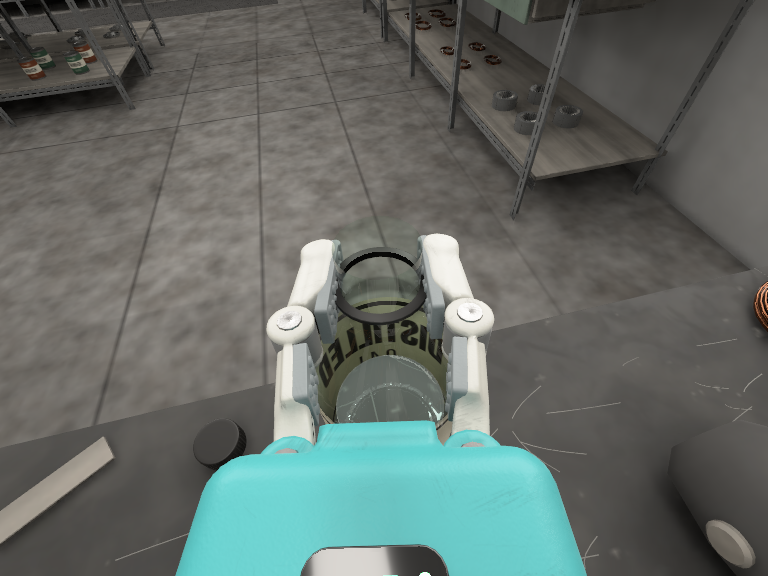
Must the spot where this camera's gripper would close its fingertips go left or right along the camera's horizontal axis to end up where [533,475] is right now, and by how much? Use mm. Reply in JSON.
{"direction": "right", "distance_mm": 24}

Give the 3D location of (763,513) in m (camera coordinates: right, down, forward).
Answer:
(0.184, 0.110, 0.174)

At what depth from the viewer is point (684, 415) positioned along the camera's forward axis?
261 millimetres

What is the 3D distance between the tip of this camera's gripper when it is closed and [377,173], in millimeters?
1781

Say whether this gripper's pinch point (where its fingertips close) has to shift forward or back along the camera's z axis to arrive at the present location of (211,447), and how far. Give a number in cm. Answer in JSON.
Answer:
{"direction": "forward", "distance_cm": 12.7}

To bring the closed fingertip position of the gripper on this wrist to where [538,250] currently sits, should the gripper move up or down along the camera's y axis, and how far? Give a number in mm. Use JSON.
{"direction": "up", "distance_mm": 144}

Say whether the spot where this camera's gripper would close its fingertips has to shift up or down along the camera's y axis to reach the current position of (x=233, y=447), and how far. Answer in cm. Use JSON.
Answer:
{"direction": "down", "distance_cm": 11.4}

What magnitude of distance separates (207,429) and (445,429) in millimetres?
188

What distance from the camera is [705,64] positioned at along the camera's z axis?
1.219m

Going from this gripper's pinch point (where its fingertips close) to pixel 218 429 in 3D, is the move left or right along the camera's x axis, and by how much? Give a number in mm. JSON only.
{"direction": "left", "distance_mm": 117}

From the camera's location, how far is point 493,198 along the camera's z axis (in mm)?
1634

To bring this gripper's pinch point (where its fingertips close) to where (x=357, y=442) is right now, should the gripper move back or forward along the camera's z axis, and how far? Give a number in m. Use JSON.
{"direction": "back", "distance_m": 0.057}

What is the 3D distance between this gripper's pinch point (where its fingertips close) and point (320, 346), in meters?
0.032

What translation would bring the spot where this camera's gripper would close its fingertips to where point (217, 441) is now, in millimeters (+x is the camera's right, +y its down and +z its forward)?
(-115, 112, 130)

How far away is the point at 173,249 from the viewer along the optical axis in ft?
4.999

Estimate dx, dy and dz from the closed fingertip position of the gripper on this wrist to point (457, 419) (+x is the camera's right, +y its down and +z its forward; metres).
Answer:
(0.017, 0.033, -0.042)

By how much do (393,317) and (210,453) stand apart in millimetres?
212

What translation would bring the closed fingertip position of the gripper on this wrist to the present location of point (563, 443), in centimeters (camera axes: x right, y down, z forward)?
(12.8, 11.4, 13.3)

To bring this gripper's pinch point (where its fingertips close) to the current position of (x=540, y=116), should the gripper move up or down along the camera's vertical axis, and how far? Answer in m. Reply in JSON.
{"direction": "up", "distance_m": 0.576}
